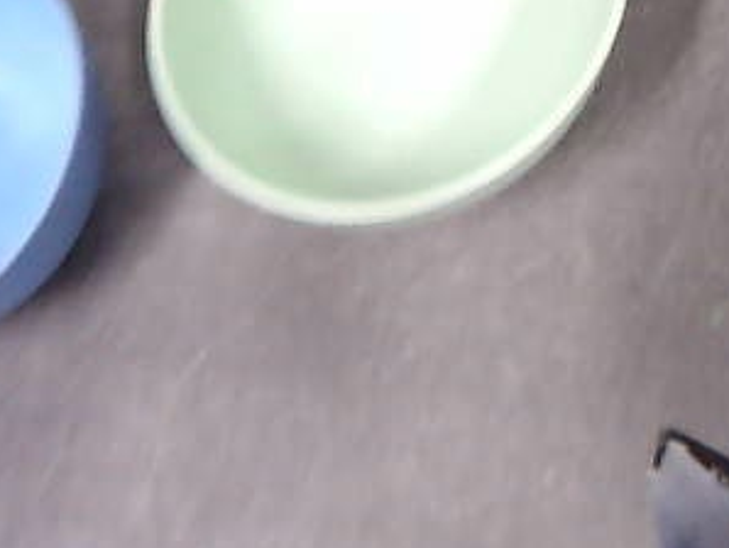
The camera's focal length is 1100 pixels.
Estimate the real-world distance between the surface at (15,360) and the surface at (218,502). [mm] -> 89 millimetres.
Depth of the surface at (695,30) from the viewer? [mm] -> 337 millimetres.
How much extra distance from the camera does the surface at (218,502) have compared with the surface at (576,79)? [mm] -> 49 millimetres.
I'd like the distance from the camera to the surface at (15,360). [mm] -> 365 millimetres.
